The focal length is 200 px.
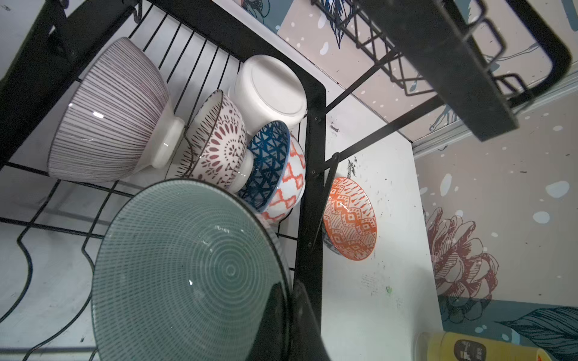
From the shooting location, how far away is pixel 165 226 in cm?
12.2

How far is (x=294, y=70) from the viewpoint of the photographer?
33.5cm

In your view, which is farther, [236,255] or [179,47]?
[179,47]

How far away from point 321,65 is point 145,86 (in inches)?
18.70

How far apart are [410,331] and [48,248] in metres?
0.521

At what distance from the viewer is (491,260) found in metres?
0.465

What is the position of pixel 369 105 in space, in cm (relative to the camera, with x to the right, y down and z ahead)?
(24.5, -20.4, 61.2)

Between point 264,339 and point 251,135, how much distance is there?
0.233m

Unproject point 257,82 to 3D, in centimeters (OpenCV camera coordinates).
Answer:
(-3.9, -11.2, 25.5)

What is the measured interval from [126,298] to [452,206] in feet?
2.339

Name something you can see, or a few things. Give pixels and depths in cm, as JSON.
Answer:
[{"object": "orange-red bowl", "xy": [350, 219], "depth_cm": 35.4}, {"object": "grey-green bowl", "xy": [187, 265], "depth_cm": 13.4}, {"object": "white bowl", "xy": [271, 90], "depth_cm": 26.5}]

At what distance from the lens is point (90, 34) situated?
0.201 metres

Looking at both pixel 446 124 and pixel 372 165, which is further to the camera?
pixel 446 124

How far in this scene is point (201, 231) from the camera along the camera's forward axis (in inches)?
5.17

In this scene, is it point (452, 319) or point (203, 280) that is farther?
point (452, 319)

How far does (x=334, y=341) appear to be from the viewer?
0.939ft

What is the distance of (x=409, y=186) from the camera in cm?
56.4

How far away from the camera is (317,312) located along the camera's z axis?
21.8cm
